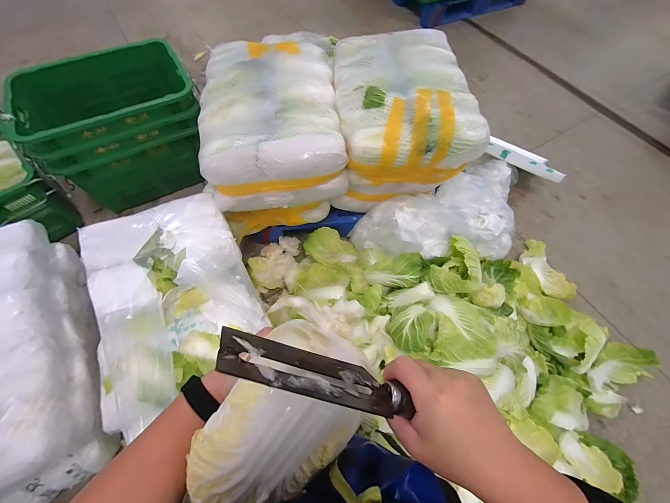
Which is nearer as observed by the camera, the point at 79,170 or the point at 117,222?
the point at 117,222

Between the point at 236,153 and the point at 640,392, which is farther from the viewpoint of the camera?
the point at 640,392

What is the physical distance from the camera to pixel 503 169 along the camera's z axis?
1.479m

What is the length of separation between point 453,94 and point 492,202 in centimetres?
49.2

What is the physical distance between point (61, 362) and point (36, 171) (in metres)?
0.917

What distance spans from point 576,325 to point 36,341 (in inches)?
80.52

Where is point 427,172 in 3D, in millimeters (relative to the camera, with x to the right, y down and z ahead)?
(332, -285, 1026)

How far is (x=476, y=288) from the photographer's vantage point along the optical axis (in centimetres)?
102.3

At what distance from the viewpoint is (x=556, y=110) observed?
1.941 m

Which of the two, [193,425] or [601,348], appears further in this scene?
[601,348]

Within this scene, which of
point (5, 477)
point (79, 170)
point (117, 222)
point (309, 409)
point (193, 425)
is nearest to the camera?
point (309, 409)

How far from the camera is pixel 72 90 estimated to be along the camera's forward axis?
4.185ft

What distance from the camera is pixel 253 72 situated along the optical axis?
104.3 cm

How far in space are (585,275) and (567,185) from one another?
549 millimetres

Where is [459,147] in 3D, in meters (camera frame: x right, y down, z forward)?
(0.422, -0.353, 0.967)

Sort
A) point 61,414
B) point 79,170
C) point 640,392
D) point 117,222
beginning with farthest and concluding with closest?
1. point 79,170
2. point 640,392
3. point 117,222
4. point 61,414

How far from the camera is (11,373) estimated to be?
0.861 m

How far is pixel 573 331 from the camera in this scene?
1277mm

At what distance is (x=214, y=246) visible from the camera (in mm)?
1002

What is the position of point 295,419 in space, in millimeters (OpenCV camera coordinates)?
(-31, 134, 227)

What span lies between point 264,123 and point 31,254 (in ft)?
3.001

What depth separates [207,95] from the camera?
3.575ft

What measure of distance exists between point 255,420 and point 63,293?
1.207 meters
